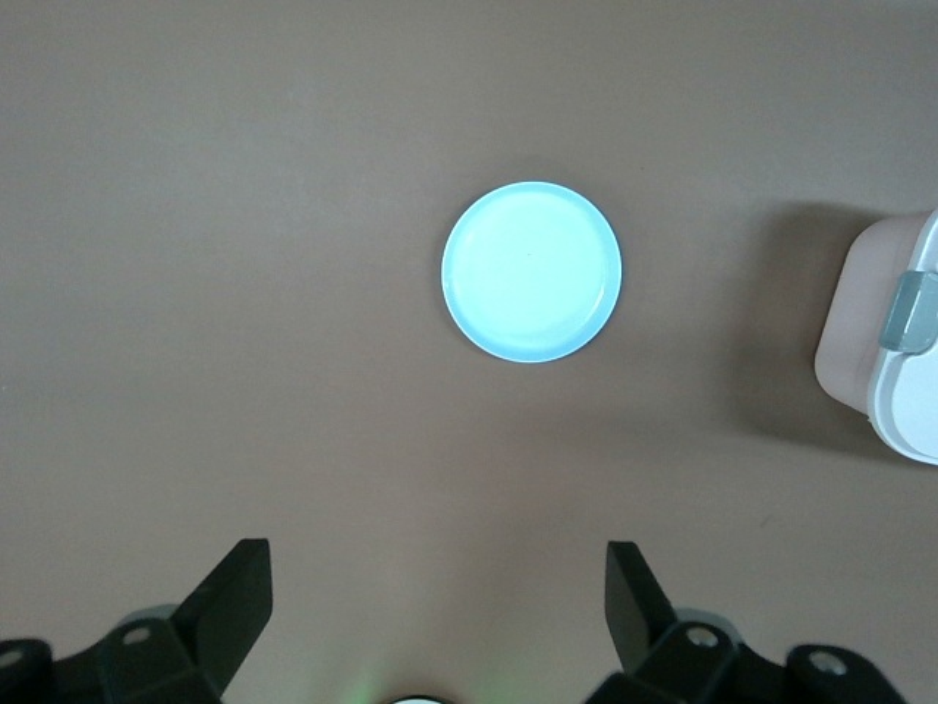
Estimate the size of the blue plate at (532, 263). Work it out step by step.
Actual size: about 18.5 cm
Edges: (467, 336), (595, 208)
Size in the image = sqrt((595 - 467)^2 + (336 - 208)^2) = 181 px
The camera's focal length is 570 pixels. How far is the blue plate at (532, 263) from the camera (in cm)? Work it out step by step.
Depth = focal length * actual size / size in the image = 570 * 18.5 / 181 = 58.3 cm
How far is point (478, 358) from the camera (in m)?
0.62
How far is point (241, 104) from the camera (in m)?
0.58
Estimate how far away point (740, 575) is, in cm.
66.4
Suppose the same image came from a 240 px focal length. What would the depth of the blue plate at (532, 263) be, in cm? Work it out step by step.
Depth = focal length * actual size / size in the image = 240 * 18.5 / 181 = 24.5 cm
